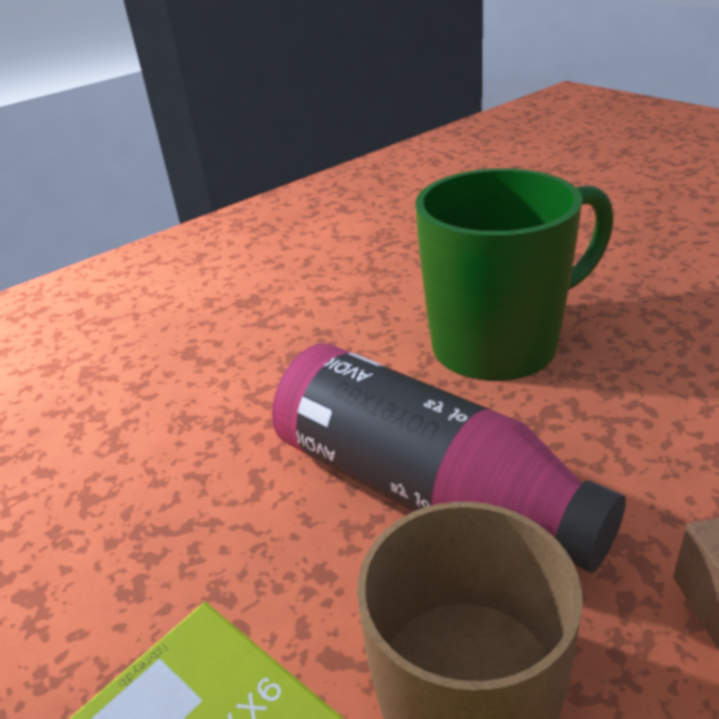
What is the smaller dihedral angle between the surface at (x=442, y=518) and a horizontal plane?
90 deg.
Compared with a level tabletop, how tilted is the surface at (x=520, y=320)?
86 deg.
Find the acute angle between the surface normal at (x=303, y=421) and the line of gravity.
69 deg.
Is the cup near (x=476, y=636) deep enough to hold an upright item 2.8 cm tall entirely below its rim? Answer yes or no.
Yes.
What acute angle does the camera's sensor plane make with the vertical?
35 deg.
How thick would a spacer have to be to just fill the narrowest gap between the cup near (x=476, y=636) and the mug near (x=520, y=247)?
12.9 cm.
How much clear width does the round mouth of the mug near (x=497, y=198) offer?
7.2 cm.
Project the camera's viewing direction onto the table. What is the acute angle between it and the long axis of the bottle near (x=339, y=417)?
47 deg.
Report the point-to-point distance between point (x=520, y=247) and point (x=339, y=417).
11.2 cm.
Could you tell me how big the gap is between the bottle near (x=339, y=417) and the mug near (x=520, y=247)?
5.0 cm.
